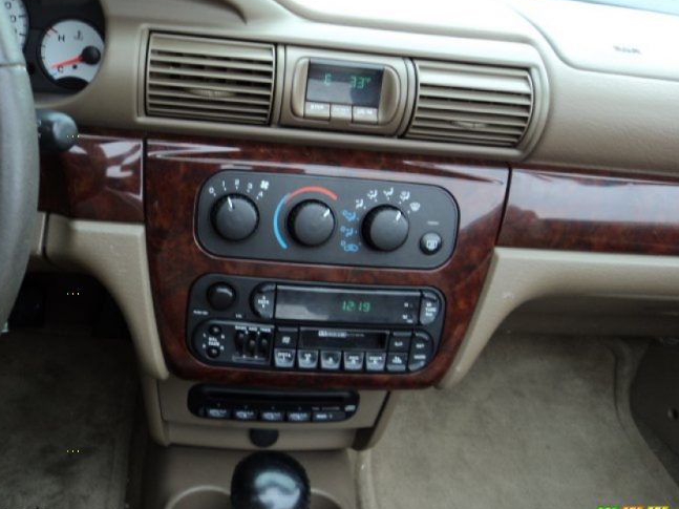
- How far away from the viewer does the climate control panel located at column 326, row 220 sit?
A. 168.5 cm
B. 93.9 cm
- B
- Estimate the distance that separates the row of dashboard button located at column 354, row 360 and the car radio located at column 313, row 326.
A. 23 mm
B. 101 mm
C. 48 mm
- C
